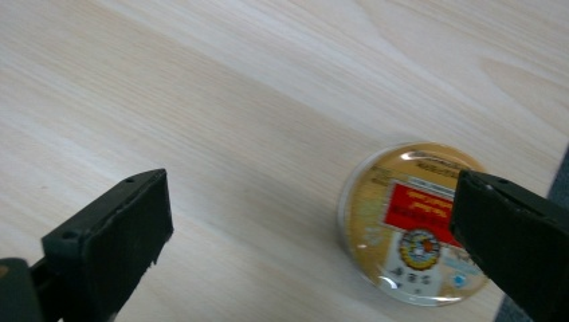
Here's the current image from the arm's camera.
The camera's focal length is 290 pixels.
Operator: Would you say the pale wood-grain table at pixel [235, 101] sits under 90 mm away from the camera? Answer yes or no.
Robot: no
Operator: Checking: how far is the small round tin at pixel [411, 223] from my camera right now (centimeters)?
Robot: 13 cm
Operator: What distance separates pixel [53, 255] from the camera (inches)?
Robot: 2 in
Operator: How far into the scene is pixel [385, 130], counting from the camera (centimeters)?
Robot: 15 cm
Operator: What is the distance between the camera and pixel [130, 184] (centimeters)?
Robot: 8 cm
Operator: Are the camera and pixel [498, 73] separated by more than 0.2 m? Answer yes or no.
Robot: no
